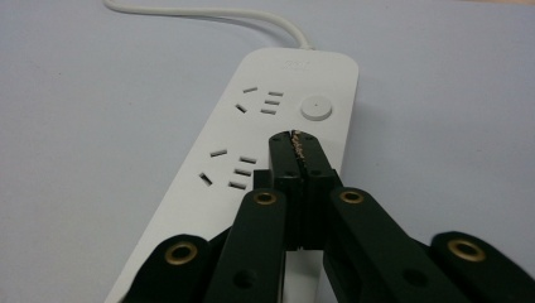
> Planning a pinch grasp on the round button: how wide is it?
1.4 cm, roughly.
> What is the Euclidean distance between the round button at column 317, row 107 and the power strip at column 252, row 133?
Straight line: 3.2 cm.
